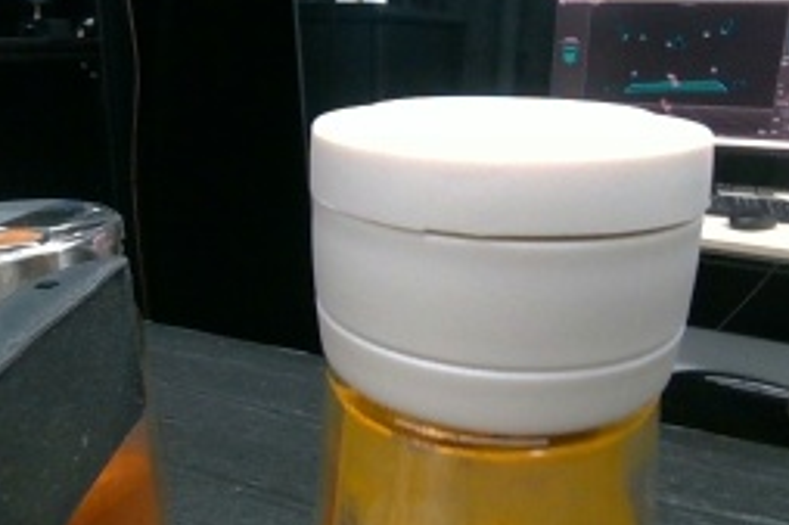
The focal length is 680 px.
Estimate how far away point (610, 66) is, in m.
1.583
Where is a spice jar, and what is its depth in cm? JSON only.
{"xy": [507, 209], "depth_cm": 7.6}
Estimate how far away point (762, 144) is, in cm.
150.9
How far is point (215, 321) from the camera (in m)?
1.318
